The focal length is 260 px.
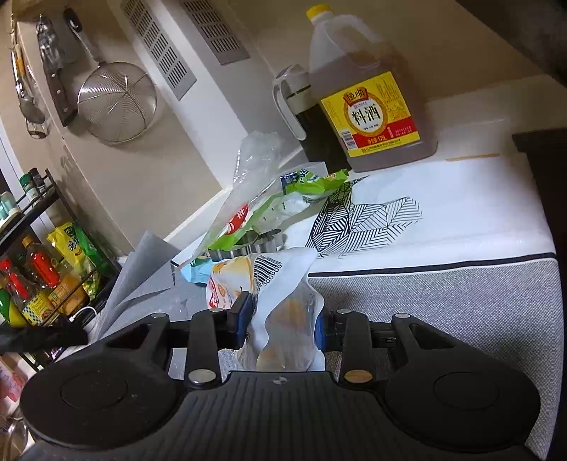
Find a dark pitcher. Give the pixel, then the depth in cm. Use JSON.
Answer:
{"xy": [305, 117], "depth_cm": 37.8}

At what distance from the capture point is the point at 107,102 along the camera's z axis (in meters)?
0.344

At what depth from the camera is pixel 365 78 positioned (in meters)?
0.281

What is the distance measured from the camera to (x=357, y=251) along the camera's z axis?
0.208 meters

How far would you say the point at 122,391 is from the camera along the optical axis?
0.149 feet

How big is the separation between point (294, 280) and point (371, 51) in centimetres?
31.3

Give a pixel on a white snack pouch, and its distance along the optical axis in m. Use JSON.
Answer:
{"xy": [284, 312], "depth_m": 0.119}

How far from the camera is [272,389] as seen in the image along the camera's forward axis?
5.4 cm

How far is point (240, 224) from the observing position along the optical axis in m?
0.290

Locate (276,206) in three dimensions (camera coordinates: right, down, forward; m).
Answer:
(-0.006, -0.036, 0.292)

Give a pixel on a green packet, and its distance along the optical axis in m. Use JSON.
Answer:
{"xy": [308, 184], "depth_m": 0.272}

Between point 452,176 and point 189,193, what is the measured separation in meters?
0.451

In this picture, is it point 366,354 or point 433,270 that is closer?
point 366,354

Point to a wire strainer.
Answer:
[117, 103]

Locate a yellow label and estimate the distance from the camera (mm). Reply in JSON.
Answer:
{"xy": [369, 96], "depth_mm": 293}

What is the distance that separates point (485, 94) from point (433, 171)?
0.221m

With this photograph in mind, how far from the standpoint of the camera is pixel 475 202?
0.525 ft

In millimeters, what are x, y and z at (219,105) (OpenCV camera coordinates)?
(-108, -229, 406)

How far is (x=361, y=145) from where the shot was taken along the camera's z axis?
349 millimetres

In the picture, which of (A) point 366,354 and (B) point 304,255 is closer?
(A) point 366,354

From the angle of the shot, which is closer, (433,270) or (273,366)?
(273,366)

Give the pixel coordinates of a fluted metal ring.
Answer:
(255, 245)

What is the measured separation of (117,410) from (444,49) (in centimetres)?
47.2
